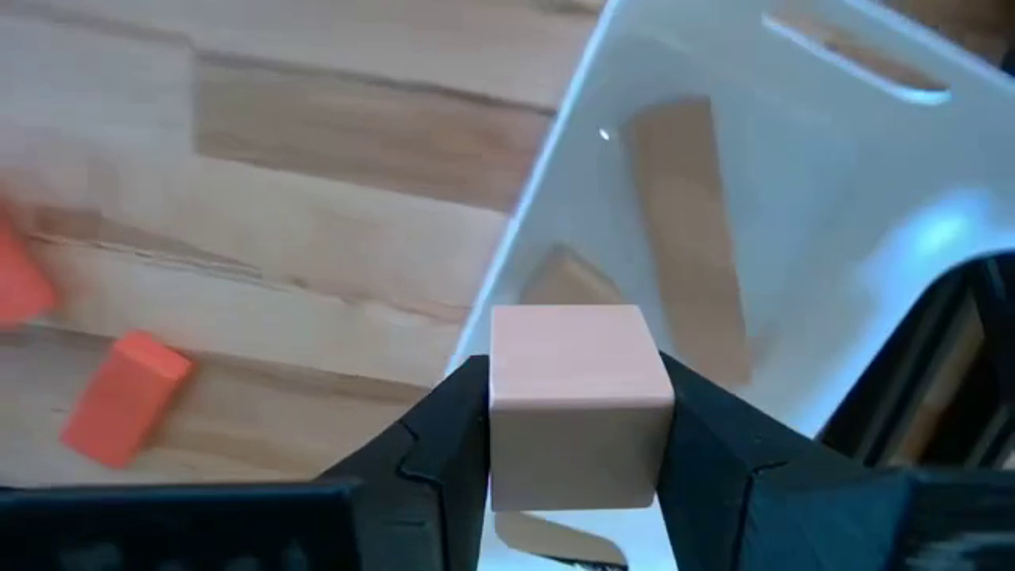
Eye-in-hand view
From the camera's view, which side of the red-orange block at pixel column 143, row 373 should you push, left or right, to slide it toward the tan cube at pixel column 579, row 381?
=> left
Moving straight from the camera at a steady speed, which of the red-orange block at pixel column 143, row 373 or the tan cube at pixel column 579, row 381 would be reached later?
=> the red-orange block
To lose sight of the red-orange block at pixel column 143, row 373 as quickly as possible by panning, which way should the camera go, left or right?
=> right
